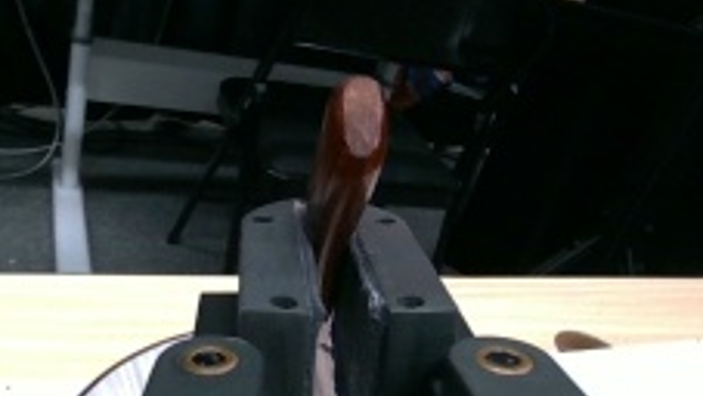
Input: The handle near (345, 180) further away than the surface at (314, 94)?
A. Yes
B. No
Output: B
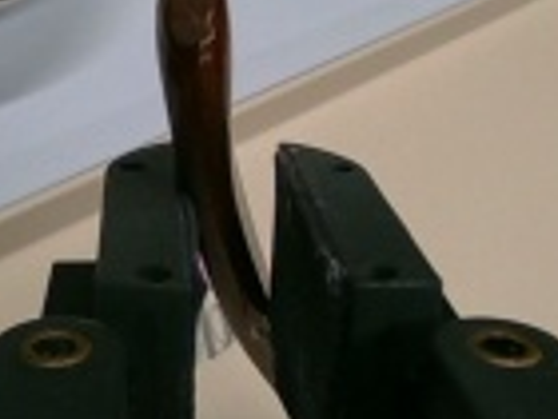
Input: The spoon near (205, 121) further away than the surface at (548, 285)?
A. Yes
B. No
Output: B
